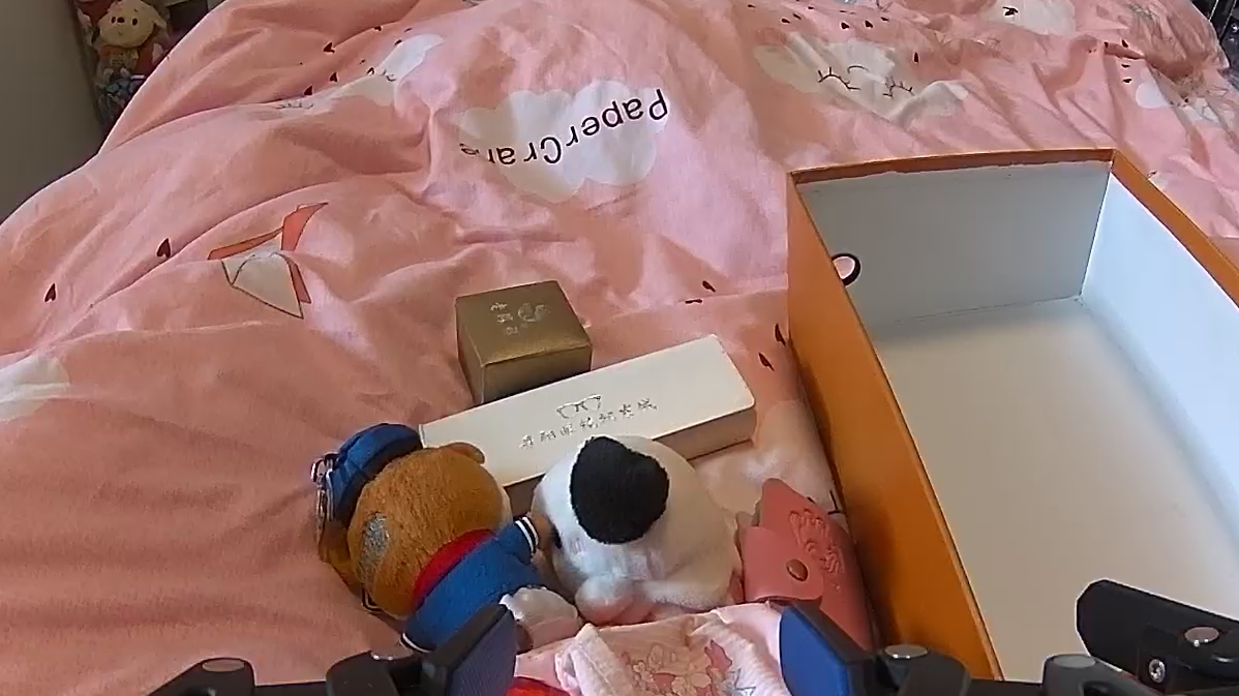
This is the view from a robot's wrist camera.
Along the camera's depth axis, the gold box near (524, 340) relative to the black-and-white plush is farther.
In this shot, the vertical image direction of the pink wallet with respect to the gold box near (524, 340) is down.
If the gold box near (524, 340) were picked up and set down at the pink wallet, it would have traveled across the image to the right.
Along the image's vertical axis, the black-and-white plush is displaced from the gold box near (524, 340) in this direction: down.
